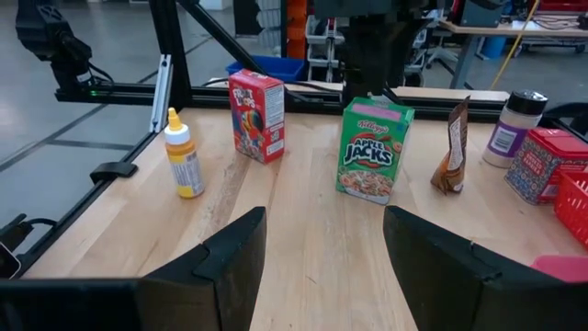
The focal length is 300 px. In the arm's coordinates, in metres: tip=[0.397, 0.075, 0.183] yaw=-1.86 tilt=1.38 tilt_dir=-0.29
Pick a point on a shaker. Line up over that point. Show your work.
Shaker: pixel (516, 129)
Going straight down, the gripper lands: below the image
Gap right in the image: about 0.304 m
Gap up in the image: about 0.304 m
Image right, in the arm's axes = (cos(yaw), sin(yaw)) = (cos(-1.86), sin(-1.86)) = (-0.285, -0.958)
Image up, in the arm's axes = (-sin(yaw), cos(yaw)) = (0.958, -0.285)
Move = gap right * image right + gap up * image up = 0.304 * (-0.285, -0.958) + 0.304 * (0.958, -0.285) = (0.205, -0.378) m
New position = tip + move = (0.397, 0.075) + (0.205, -0.378) = (0.602, -0.303) m
Distance to move = sqrt(0.205^2 + (-0.378)^2) = 0.430 m
Already lined up (within 0.02 m)? 0.430 >= 0.02, so no
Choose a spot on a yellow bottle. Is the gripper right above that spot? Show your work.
Yellow bottle: pixel (184, 154)
Going straight down, the gripper lands: below the image
Gap right in the image: about -0.146 m
Gap up in the image: about 0.227 m
Image right, in the arm's axes = (cos(yaw), sin(yaw)) = (cos(-1.86), sin(-1.86)) = (-0.285, -0.958)
Image up, in the arm's axes = (-sin(yaw), cos(yaw)) = (0.958, -0.285)
Move = gap right * image right + gap up * image up = -0.146 * (-0.285, -0.958) + 0.227 * (0.958, -0.285) = (0.259, 0.075) m
New position = tip + move = (0.397, 0.075) + (0.259, 0.075) = (0.656, 0.150) m
Distance to move = sqrt(0.259^2 + 0.075^2) = 0.270 m
Lined up (within 0.02 m)? 0.270 >= 0.02, so no
